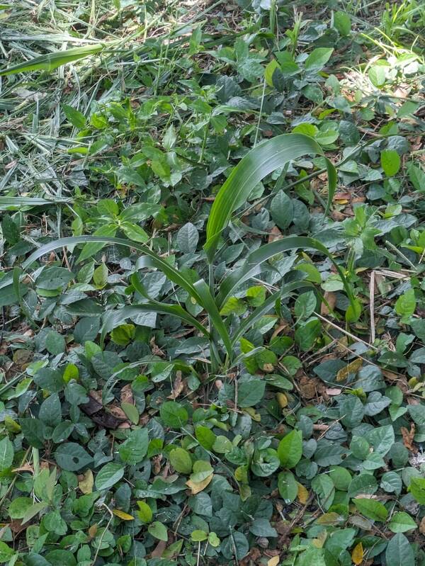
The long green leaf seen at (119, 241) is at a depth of 125 cm.
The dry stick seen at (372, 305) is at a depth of 149 cm.
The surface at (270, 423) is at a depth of 138 cm.
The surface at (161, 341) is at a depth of 148 cm.
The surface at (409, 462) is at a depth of 133 cm.
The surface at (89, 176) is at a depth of 175 cm.
